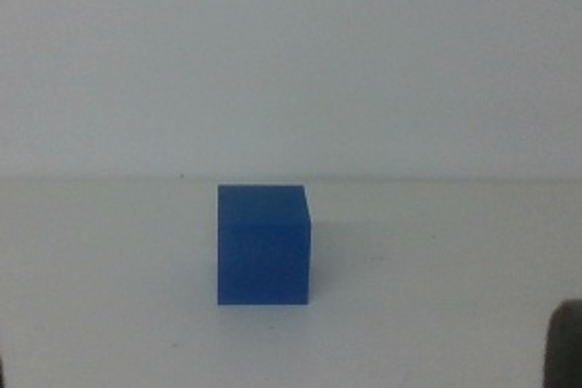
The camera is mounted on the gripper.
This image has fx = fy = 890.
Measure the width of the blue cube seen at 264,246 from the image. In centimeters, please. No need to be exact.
It measures about 5 cm.

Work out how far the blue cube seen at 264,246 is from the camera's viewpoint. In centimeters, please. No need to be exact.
Roughly 48 cm from the viewpoint.

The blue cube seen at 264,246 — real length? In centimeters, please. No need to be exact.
Roughly 7 cm.

